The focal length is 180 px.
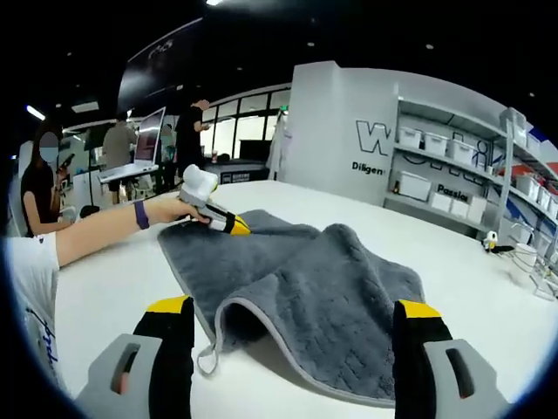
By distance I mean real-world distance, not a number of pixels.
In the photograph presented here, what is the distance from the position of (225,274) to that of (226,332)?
0.11 m

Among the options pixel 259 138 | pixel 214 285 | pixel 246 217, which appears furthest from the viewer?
pixel 259 138

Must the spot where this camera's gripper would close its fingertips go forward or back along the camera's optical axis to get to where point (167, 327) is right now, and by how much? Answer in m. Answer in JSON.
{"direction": "back", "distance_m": 0.062}

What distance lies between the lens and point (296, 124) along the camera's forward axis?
265.1 cm

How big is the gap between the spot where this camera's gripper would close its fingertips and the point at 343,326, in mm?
103

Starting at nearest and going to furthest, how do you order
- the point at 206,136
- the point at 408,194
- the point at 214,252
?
the point at 214,252 < the point at 408,194 < the point at 206,136

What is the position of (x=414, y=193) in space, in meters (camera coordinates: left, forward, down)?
(-1.469, 1.791, -0.286)

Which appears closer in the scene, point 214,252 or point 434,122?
point 214,252

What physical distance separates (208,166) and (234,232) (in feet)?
7.44

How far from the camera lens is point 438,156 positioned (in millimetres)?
1375

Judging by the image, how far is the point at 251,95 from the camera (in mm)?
3877

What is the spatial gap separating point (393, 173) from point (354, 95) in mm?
1296

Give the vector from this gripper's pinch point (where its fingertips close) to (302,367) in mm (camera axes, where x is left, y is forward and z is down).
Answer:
(-1, 5, 86)

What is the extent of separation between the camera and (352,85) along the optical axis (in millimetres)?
2143

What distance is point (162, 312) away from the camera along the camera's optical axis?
0.240 ft

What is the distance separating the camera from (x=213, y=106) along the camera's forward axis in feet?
15.69

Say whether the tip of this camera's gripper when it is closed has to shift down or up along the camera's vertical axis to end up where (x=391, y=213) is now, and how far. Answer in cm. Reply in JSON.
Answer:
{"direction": "up", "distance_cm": 7.7}

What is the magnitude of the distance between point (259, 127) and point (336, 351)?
4.51 m

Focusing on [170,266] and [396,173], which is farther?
[396,173]

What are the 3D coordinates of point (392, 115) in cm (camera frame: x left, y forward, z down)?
(-145.6, 200.4, -143.4)

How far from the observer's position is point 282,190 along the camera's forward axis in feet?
3.17

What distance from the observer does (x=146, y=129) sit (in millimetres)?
596

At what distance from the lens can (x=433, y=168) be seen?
6.018ft

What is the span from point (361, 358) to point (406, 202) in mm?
2047

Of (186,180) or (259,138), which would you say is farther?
(259,138)

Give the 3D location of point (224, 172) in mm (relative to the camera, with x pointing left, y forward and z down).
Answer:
(872, 2336, -612)

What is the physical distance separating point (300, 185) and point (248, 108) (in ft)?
9.14
